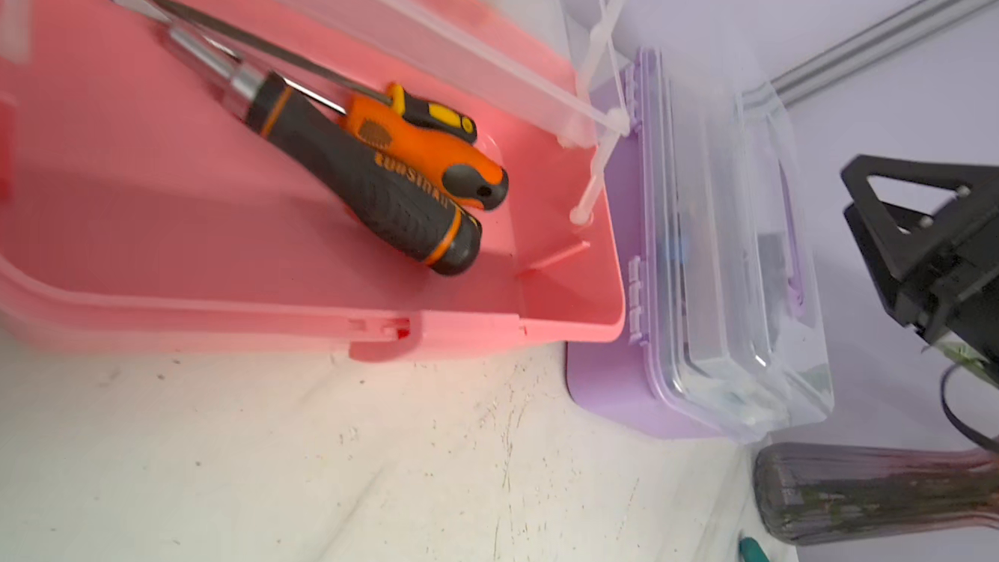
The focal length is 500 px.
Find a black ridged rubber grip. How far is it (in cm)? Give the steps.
Location: (397, 203)
Edge pixels: (346, 204), (381, 153)
Size in the image = sqrt((381 - 346)**2 + (204 - 153)**2) = 62 px
Physical size ~ 2.7 cm
Distance from the camera = focal length * physical size / size in the image = 500 * 2.7 / 62 = 21.8 cm
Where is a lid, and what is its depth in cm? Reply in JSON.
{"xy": [736, 352], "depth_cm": 28.3}
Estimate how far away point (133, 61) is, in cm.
19.4
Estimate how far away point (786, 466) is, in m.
0.550
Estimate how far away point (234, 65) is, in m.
0.209
